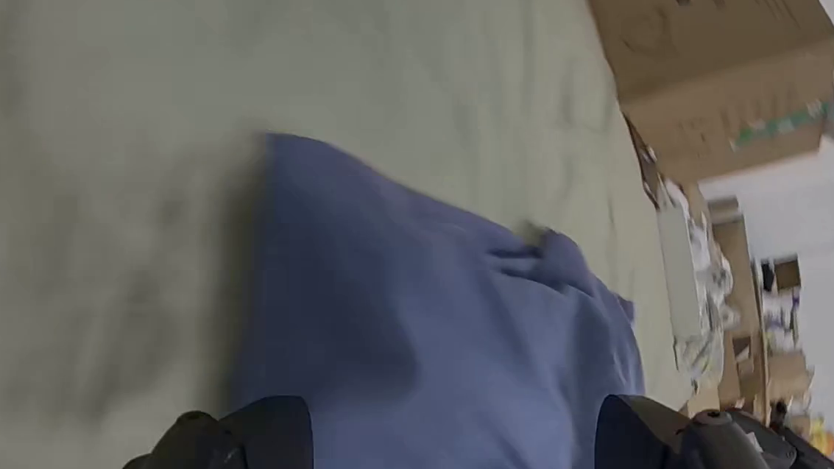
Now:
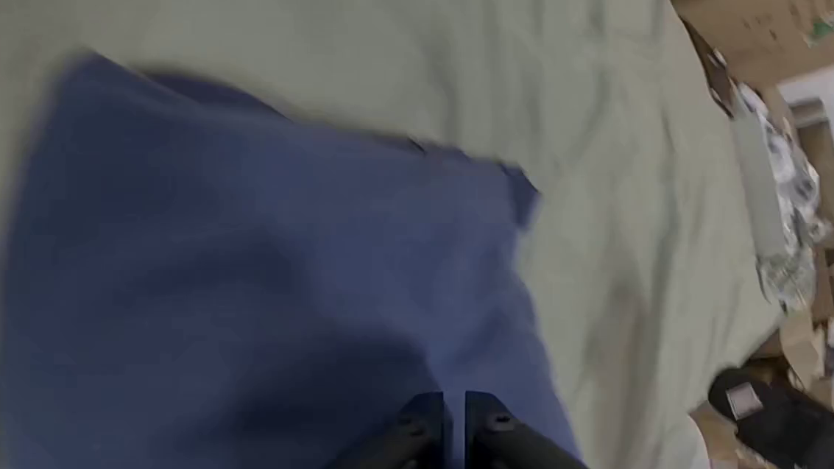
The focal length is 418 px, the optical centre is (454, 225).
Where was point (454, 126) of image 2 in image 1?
[475, 197]
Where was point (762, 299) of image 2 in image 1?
[677, 375]
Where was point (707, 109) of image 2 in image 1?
[640, 199]
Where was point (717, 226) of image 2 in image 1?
[643, 302]
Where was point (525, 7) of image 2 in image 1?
[520, 96]
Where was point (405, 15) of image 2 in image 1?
[443, 89]
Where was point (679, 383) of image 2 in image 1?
hidden
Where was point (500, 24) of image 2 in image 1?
[504, 109]
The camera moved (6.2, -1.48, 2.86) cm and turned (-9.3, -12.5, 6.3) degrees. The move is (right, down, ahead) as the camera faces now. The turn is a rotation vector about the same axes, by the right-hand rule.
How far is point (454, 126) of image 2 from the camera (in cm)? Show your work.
Match in image 1: (475, 197)
Lens distortion: small
Without the rotation = (475, 197) rotated by (9.3, 12.5, -6.3) degrees = (563, 118)
Shift in x = 563 - 454 = 109 px
Pixels from centre = 563 - 454 = 109 px
Depth = (focal length × move right - pixels from centre × move ahead) / shift = (418 × 6.2 - 109 × 2.86) / 109 = (2591.6 - 311.74) / 109 = 2279.86 / 109 = 20.9 cm
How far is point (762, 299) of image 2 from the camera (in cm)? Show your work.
Match in image 1: (677, 375)
Lens distortion: too large to triangulate
Depth by eye ≈ 63.0 cm
